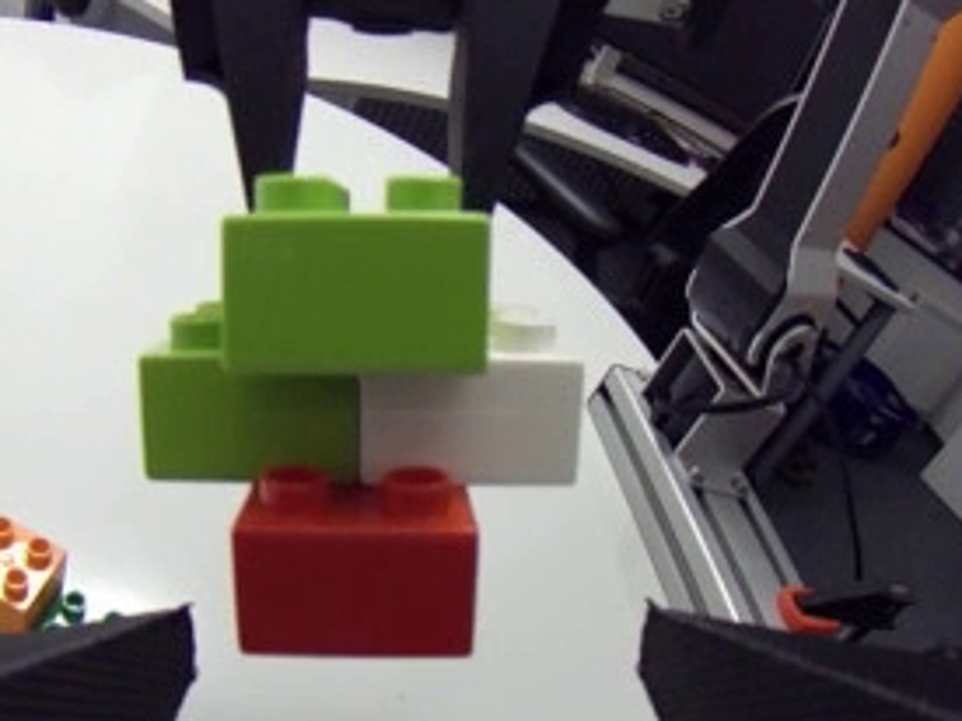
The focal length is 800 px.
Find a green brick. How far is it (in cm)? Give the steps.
Location: (351, 285)
Opposite edges: (222, 274), (487, 274)
Size in pixels = 487 - 222 = 265 px
Real size: about 3.2 cm
Depth = focal length * real size / size in pixels = 800 * 3.2 / 265 = 9.7 cm
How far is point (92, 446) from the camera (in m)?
0.343
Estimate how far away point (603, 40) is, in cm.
169.3
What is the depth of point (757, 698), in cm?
7.8
